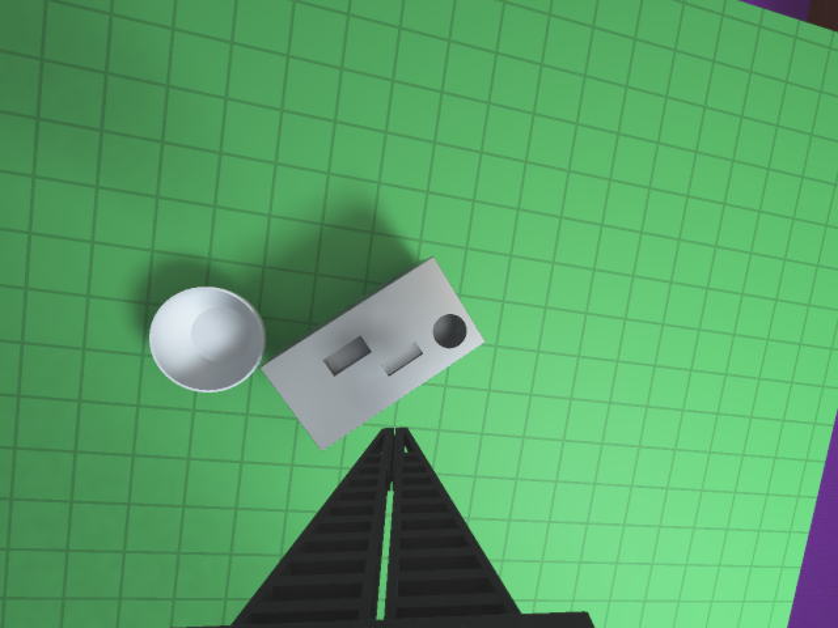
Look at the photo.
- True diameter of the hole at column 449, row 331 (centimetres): 2.6
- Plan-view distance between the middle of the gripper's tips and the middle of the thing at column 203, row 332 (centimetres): 13.2
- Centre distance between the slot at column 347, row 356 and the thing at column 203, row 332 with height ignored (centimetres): 10.6
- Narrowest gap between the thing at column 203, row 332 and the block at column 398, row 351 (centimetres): 0.8
